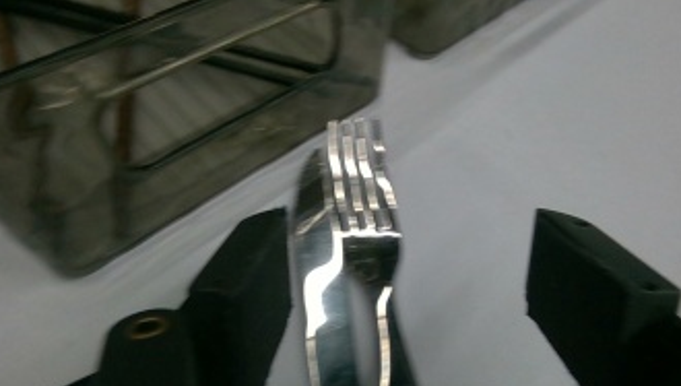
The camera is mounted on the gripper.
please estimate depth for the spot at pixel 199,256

The camera is 0.161 meters from the spot at pixel 199,256.

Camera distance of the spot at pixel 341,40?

Around 0.164 meters.

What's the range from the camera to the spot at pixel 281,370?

Estimated at 0.139 meters.

